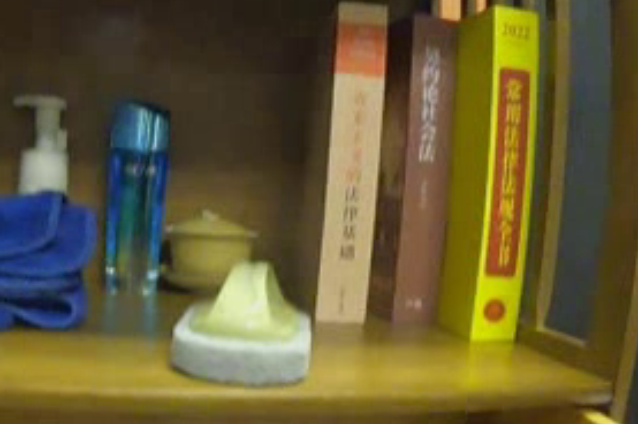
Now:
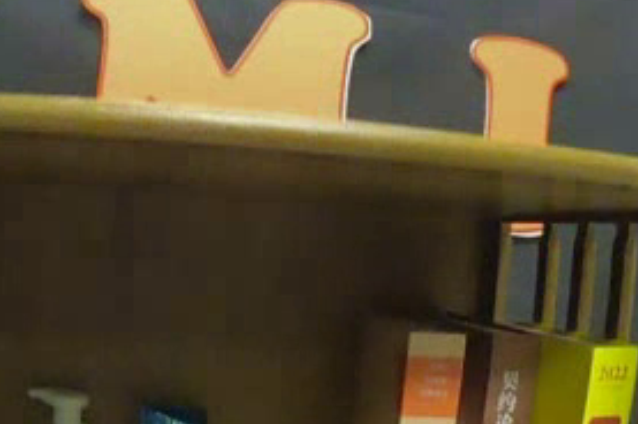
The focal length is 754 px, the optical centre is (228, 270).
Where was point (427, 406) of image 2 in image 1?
[357, 65]
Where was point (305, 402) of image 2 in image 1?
[263, 122]
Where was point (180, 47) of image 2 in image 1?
out of view
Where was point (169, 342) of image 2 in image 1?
[140, 65]
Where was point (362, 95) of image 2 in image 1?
out of view
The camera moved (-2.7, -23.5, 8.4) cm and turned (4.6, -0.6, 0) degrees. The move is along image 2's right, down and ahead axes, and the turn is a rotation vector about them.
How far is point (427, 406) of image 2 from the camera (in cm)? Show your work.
Match in image 1: (357, 65)
Lens distortion: too large to triangulate
Estimated depth ≈ 48.1 cm
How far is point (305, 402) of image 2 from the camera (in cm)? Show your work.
Match in image 1: (263, 122)
Lens distortion: too large to triangulate
Estimated depth ≈ 64.4 cm
